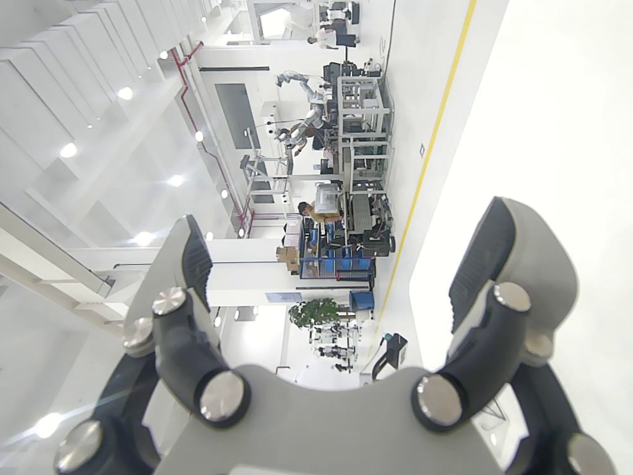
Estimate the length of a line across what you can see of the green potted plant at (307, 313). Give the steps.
Physical size: about 109.3 cm
Endpoints: (289, 317), (337, 308)
Size in pixels = sqrt((337 - 289)^2 + (317 - 308)^2) = 49 px
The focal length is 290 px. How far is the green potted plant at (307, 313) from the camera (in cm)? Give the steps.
Depth = focal length * physical size / size in pixels = 290 * 109.3 / 49 = 646.9 cm
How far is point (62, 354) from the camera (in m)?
4.139
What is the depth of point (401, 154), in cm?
381.4
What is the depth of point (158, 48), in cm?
427.9
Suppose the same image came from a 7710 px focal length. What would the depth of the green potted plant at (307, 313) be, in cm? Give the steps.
Depth = focal length * physical size / size in pixels = 7710 * 109.3 / 49 = 17198.0 cm
